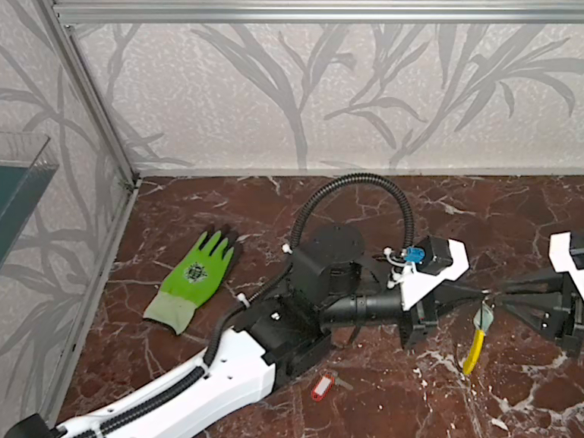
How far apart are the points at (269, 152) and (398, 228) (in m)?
0.342
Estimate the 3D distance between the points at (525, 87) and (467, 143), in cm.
17.2
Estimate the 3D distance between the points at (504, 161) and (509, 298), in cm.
68.3
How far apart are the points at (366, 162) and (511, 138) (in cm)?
32.3
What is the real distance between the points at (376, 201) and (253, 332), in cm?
67.0
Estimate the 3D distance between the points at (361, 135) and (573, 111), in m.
0.449
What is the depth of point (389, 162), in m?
1.264
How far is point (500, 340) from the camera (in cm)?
98.4
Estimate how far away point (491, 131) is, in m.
1.204
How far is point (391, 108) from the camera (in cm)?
115.4
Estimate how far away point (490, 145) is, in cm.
123.6
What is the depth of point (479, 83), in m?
1.112
